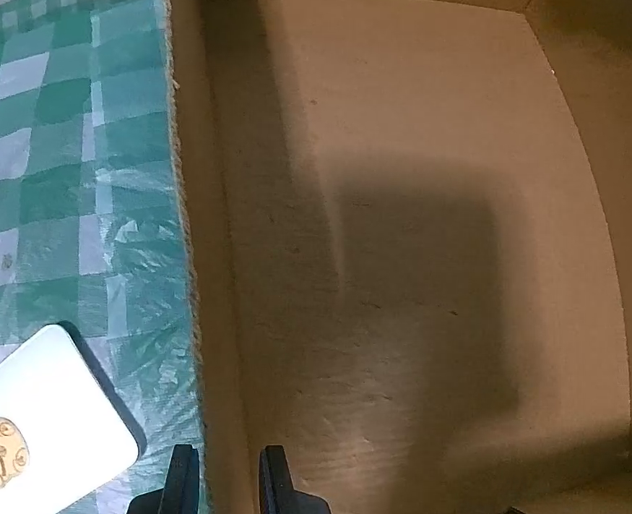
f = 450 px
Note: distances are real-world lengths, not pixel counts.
Straight-line distance, the spot at pixel <157, 48> to the spot at pixel <178, 429>: 21.1 centimetres.
In this image, the spot at pixel <157, 48> is behind the spot at pixel <467, 418> by roughly 3.3 centimetres.
Looking through the camera, the spot at pixel <136, 265> is about 19.7 centimetres away.
The direct distance between the spot at pixel <264, 335> and the spot at pixel <393, 407> works out to 6.8 centimetres.
The camera's distance to the spot at pixel <178, 429> comes out to 18.1 centimetres.
Measured from the camera, the spot at pixel <389, 48> is 24.4 centimetres away.
